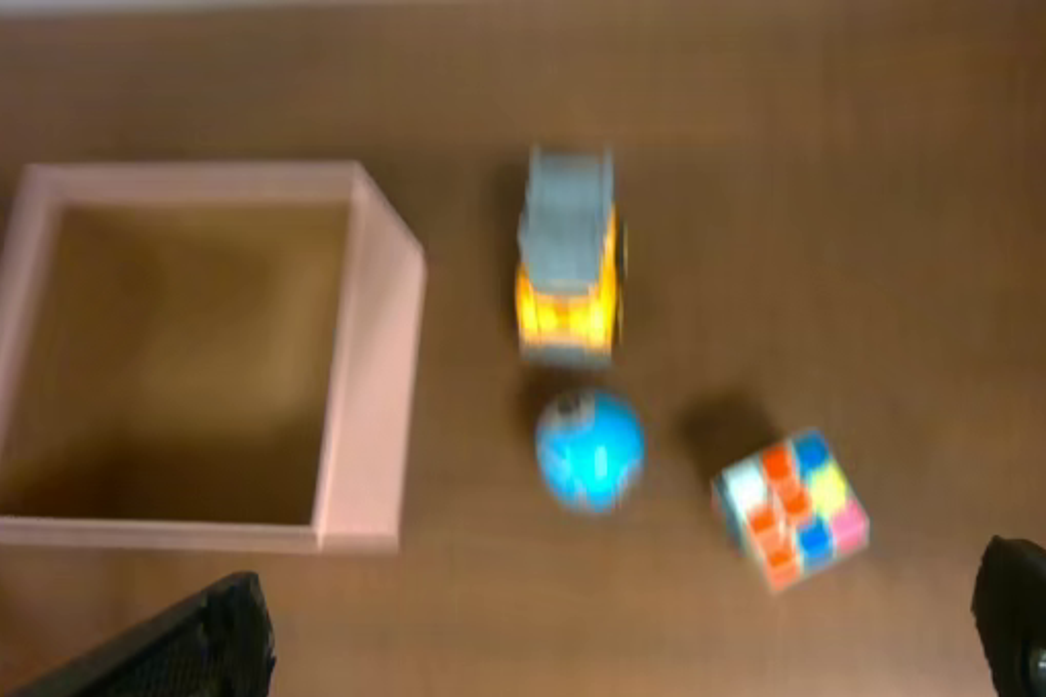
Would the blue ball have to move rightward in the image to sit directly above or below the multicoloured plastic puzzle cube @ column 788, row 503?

Yes.

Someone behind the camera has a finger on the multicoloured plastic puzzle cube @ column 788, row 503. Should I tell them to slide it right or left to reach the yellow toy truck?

Left.

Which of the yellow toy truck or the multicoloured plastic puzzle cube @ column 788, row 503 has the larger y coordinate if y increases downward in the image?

The multicoloured plastic puzzle cube.

